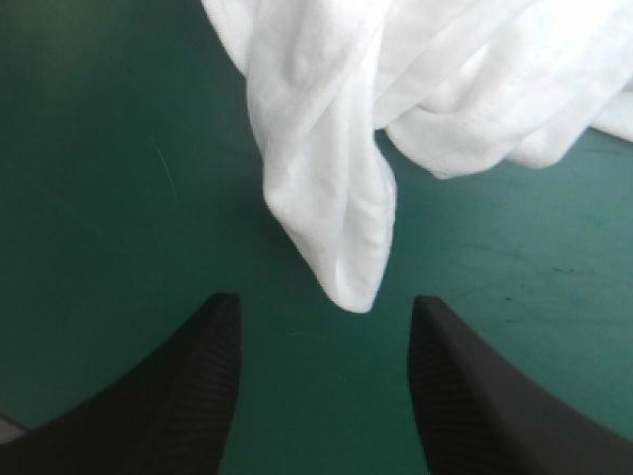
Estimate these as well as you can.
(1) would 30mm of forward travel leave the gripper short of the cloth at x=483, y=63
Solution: Yes.
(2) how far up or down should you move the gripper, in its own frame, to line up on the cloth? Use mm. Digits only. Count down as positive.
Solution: -53
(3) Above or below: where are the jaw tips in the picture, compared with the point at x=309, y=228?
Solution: Below.
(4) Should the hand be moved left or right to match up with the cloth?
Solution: right
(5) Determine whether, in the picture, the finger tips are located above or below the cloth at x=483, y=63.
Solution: Below.
